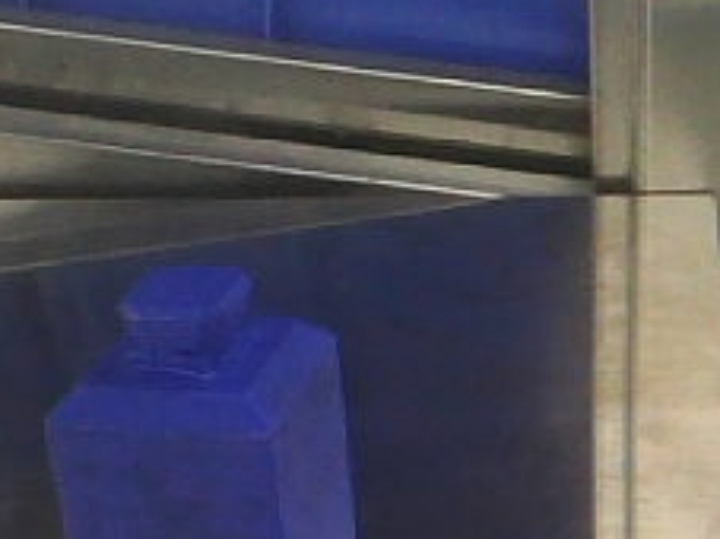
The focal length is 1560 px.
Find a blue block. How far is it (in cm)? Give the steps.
Location: (204, 439)
Edges: (64, 511), (349, 485)
Apparent size = √((349 - 64)² + (511 - 485)²) = 286 px
Physical size ≈ 5.6 cm
Distance from the camera = focal length · physical size / apparent size = 1560 · 5.6 / 286 = 30.5 cm
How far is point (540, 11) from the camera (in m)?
0.628
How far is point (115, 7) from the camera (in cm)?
64.1
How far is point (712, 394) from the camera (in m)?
0.446
